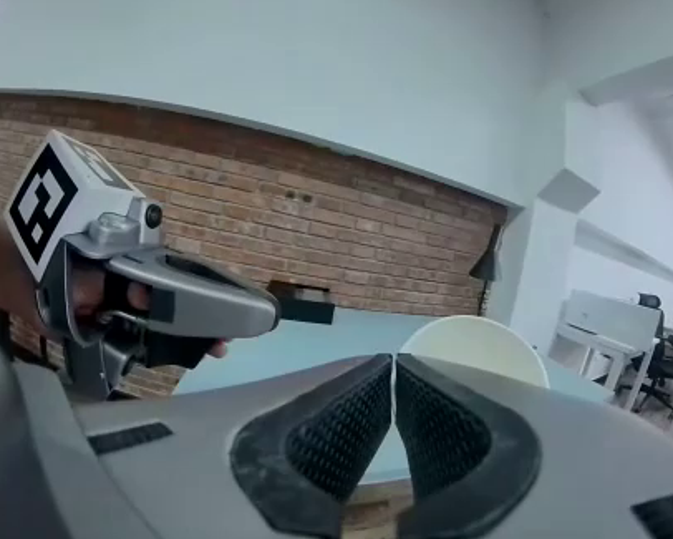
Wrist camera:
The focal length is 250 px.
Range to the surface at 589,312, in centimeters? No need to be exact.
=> 111
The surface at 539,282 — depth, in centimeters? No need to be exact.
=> 107
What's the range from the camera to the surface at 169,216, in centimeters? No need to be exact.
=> 99
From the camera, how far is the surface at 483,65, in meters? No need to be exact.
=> 0.86
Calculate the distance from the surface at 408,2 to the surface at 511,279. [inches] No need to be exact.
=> 60
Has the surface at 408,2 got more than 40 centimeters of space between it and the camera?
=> Yep
